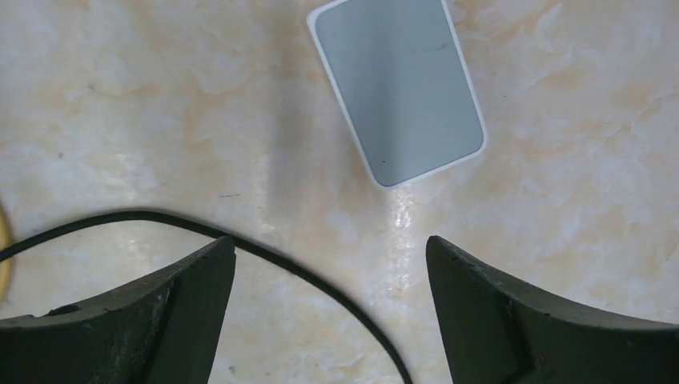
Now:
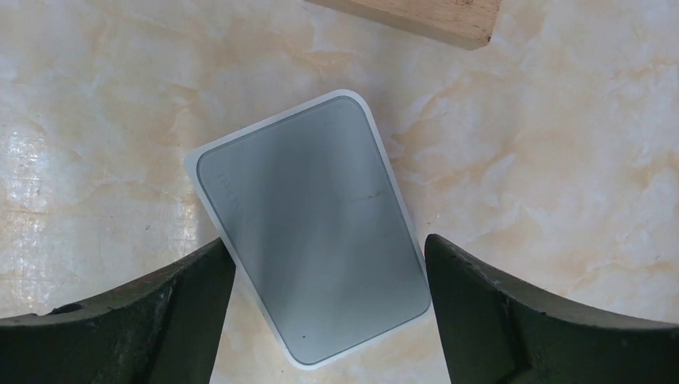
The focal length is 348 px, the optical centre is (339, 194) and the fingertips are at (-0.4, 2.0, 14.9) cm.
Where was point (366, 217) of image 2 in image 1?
[434, 65]
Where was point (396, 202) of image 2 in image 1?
[458, 56]
